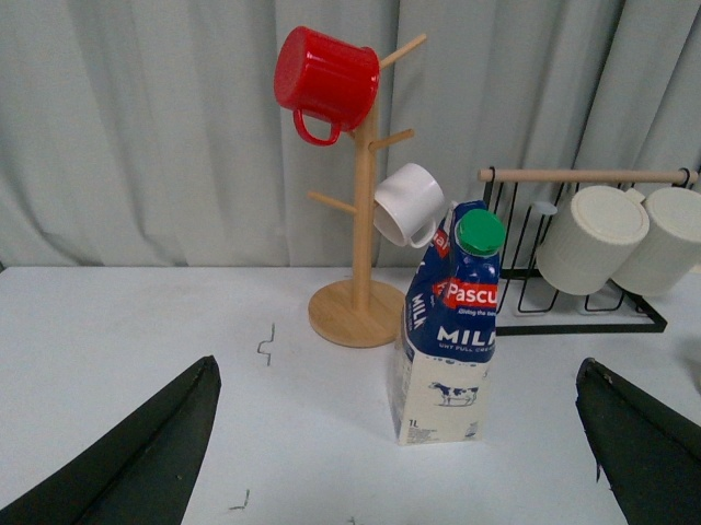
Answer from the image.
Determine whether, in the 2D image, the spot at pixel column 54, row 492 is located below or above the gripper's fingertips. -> In the 2D image, the spot at pixel column 54, row 492 is below the gripper's fingertips.
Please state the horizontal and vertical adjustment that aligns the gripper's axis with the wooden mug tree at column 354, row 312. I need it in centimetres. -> Aligning the claw with the wooden mug tree at column 354, row 312 in the gripper's frame takes 0.4 cm left and 23.5 cm down.
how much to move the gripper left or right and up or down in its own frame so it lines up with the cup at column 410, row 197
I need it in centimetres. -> The sideways and vertical offset from the gripper's axis to the cup at column 410, row 197 is 5.5 cm right and 9.7 cm down.
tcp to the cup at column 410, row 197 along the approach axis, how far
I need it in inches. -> Around 14.3 in forward.
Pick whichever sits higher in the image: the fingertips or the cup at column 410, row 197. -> The cup at column 410, row 197 is higher in the image.
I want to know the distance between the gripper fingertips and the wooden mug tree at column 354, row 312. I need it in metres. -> About 0.420 m from the wooden mug tree at column 354, row 312.
